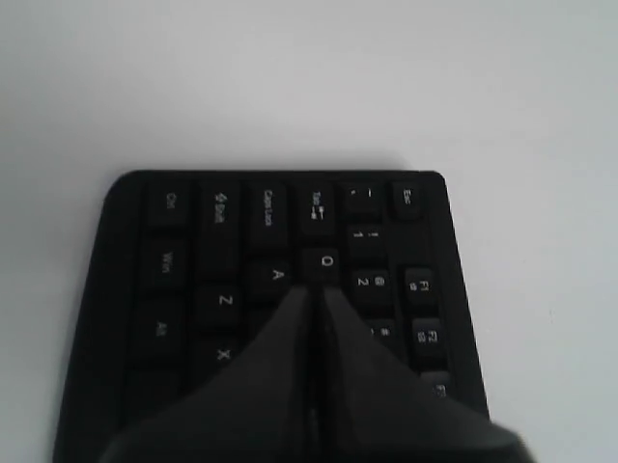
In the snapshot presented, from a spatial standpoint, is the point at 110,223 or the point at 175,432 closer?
the point at 175,432

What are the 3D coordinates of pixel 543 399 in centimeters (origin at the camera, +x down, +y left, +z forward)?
(7.6, -9.5, 19.4)

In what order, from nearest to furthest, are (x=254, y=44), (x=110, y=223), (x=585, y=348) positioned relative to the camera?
(x=110, y=223), (x=585, y=348), (x=254, y=44)

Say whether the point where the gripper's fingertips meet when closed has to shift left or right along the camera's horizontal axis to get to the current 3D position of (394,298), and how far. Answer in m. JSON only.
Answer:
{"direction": "right", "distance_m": 0.031}

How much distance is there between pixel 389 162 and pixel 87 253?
138 mm

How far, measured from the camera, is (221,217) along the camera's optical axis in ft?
0.596

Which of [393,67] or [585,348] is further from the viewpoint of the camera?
[393,67]

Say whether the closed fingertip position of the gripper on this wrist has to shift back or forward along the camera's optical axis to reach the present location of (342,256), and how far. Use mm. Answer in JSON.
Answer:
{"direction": "forward", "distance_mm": 63}

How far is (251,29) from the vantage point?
0.810 feet

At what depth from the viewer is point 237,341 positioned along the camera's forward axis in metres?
0.165

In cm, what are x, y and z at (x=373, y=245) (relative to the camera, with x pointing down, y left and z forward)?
(1.3, -2.5, 18.4)

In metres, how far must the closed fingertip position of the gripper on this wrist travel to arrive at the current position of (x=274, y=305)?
0.054

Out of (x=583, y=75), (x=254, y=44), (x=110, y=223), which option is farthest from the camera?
(x=583, y=75)

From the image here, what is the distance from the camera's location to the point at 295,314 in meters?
0.099

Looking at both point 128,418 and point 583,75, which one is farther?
point 583,75

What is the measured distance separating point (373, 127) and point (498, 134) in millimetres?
66

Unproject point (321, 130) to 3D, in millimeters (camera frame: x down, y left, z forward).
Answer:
(-39, -6, 229)

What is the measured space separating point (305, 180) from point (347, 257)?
0.119 ft

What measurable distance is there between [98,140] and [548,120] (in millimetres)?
223

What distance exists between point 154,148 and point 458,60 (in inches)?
6.52

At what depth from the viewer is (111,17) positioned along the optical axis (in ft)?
0.775

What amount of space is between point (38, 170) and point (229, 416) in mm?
177

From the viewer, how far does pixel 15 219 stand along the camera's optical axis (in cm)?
19.0

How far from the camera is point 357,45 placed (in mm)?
253

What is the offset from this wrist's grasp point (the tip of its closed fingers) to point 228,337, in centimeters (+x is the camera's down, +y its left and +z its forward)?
(1.0, 2.9, 4.6)

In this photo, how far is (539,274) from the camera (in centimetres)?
21.6

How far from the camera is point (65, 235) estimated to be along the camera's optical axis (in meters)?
0.191
